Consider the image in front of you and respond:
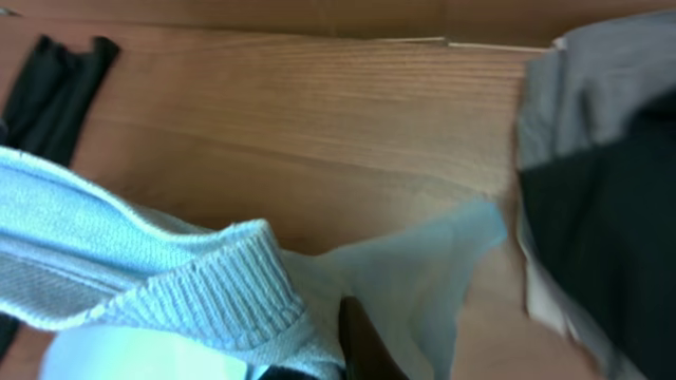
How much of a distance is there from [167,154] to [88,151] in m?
0.165

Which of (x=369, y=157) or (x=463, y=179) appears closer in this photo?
(x=463, y=179)

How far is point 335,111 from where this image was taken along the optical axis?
0.424 m

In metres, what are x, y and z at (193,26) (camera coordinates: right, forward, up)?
(-0.218, 0.525, 0.249)

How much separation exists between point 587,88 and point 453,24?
0.560 ft

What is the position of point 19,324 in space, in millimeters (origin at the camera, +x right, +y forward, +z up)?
(-486, 523, -210)

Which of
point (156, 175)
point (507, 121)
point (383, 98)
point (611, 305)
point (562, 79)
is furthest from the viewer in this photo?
point (156, 175)

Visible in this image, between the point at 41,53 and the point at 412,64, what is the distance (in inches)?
26.25

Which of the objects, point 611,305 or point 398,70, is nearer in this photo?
point 611,305

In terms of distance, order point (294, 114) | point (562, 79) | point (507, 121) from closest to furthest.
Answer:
1. point (562, 79)
2. point (507, 121)
3. point (294, 114)

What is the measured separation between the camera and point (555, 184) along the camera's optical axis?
0.249 metres

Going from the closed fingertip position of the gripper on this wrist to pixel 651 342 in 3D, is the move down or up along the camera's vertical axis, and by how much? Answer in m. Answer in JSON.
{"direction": "down", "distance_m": 0.064}

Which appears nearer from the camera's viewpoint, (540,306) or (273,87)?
(540,306)

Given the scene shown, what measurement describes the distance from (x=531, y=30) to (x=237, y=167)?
375mm

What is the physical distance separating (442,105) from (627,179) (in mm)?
202

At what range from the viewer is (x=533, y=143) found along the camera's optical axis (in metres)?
0.307

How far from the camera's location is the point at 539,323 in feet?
1.039

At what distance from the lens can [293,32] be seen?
0.466m

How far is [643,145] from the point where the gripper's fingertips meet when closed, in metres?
0.235

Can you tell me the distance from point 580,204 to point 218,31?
50.6cm

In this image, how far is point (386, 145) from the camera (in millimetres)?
396

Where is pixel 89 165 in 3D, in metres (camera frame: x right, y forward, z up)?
(-0.392, 0.542, 0.037)

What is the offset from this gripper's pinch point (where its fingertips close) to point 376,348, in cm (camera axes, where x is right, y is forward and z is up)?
(0.8, -3.2, 0.5)

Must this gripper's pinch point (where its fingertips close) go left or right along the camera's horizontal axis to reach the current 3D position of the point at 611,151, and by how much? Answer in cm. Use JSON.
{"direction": "right", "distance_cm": 18.4}

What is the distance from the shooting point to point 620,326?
225mm

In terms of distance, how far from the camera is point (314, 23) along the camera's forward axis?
1.434 feet

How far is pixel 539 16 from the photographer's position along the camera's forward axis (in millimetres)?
336
